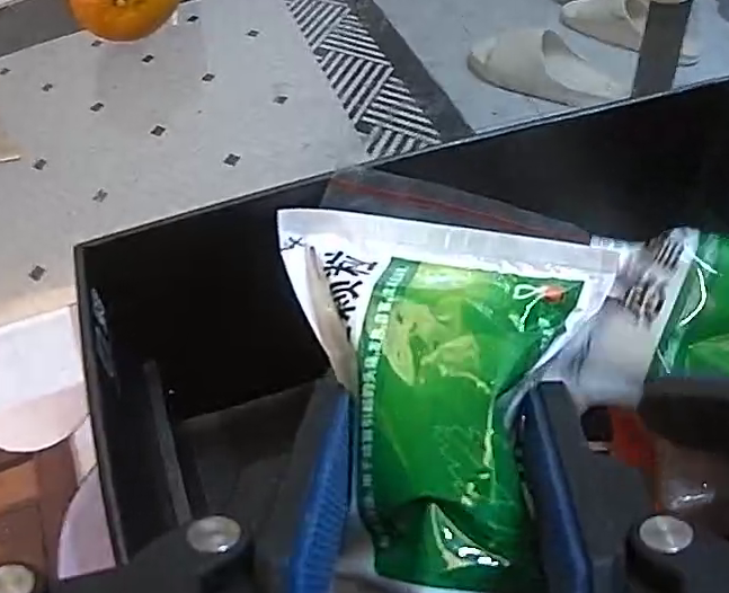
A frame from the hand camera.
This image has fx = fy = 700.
depth check: the spot at x=378, y=222 vs the spot at x=303, y=538, which is farther
Answer: The spot at x=378, y=222 is deeper.
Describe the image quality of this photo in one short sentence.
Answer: The photo is somewhat soft and grainy, with bright glare on the shiny packaging.
Given 10 centimetres, is the black bin at x=176, y=310 nearer the camera than that?
Answer: No.
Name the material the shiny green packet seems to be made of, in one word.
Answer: Plastic
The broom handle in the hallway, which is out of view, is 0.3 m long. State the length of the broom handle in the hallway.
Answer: 0.3 m
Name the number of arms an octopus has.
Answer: Eight arms
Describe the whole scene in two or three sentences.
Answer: A gripper with blue-lined fingers holds a green and white packet over a black open container. Another green and white packet is at the right. Beyond the container are a pale surface with small dark diamonds, a round orange object and a pair of light-coloured slippers.
